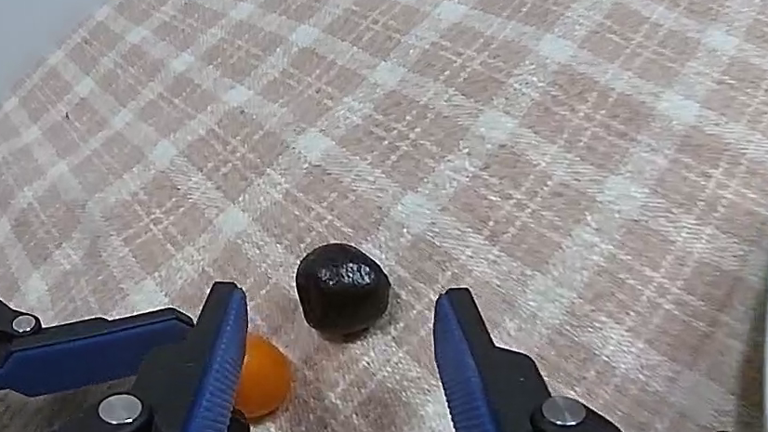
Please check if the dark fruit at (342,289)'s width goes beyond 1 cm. yep
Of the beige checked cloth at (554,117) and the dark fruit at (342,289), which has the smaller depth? The dark fruit is nearer.
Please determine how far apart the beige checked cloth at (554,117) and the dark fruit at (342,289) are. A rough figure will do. Close to 9 cm.
